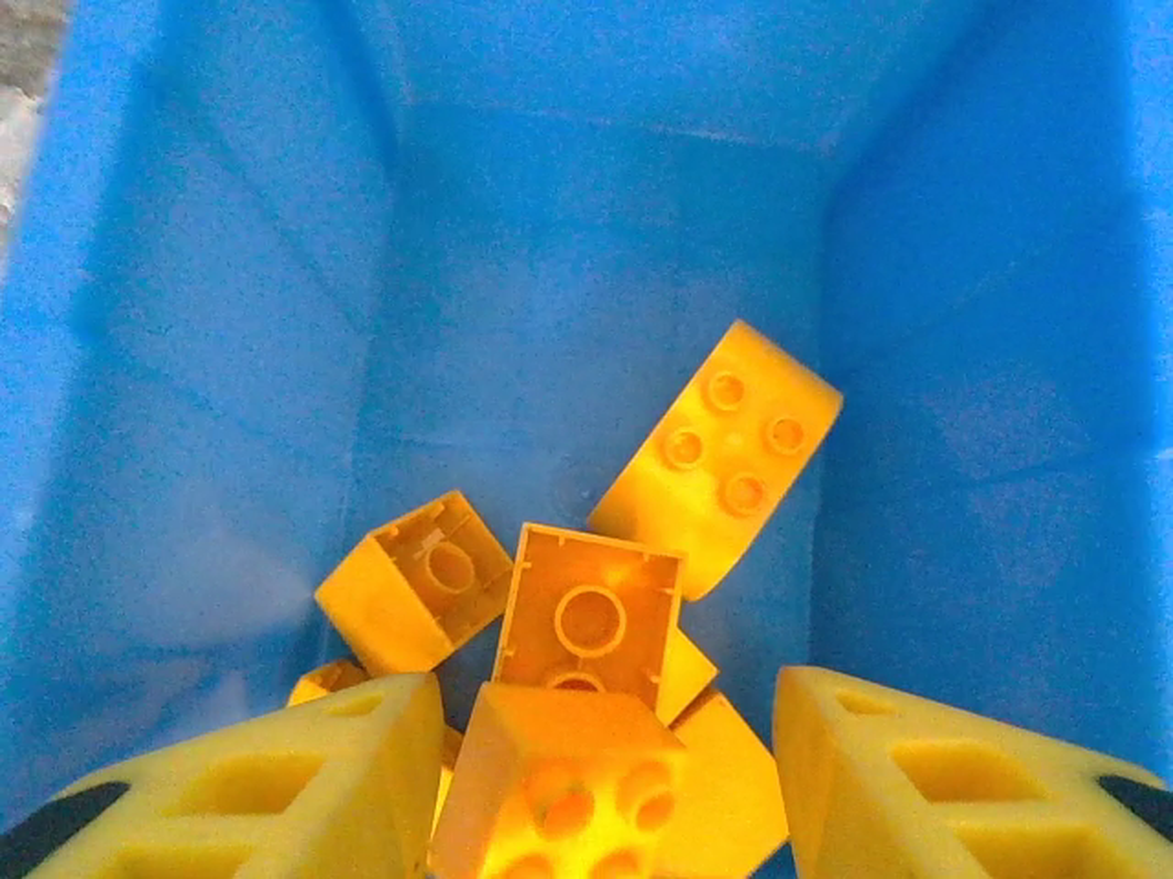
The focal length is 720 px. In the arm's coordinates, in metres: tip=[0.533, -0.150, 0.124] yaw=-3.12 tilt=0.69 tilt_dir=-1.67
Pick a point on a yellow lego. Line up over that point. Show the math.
Yellow lego: at (559, 779)
Where the gripper would land: (588, 689)
Offset right in the picture ≈ -0.005 m
Offset up in the picture ≈ -0.011 m
Picture right, in the arm's axes = (cos(yaw), sin(yaw)) = (cos(-3.12), sin(-3.12)) = (-1.000, -0.022)
Picture up, in the arm's axes = (-sin(yaw), cos(yaw)) = (0.022, -1.000)
Move = offset right * picture right + offset up * picture up = -0.005 * (-1.000, -0.022) + (-0.011) * (0.022, -1.000) = (0.005, 0.011) m
New position = tip + move = (0.533, -0.150) + (0.005, 0.011) = (0.538, -0.139) m
Distance to move = sqrt(0.005^2 + 0.011^2) = 0.012 m
Already lined up (within 0.02 m)? 0.012 < 0.02, so yes
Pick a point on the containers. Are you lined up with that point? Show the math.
Containers: at (220, 367)
Where the gripper would land: (588, 689)
Offset right in the picture ≈ -0.061 m
Offset up in the picture ≈ 0.051 m
Picture right, in the arm's axes = (cos(yaw), sin(yaw)) = (cos(-3.12), sin(-3.12)) = (-1.000, -0.022)
Picture up, in the arm's axes = (-sin(yaw), cos(yaw)) = (0.022, -1.000)
Move = offset right * picture right + offset up * picture up = -0.061 * (-1.000, -0.022) + 0.051 * (0.022, -1.000) = (0.062, -0.050) m
New position = tip + move = (0.533, -0.150) + (0.062, -0.050) = (0.595, -0.200) m
Distance to move = sqrt(0.062^2 + (-0.050)^2) = 0.080 m
Lined up (within 0.02 m)? 0.080 >= 0.02, so no
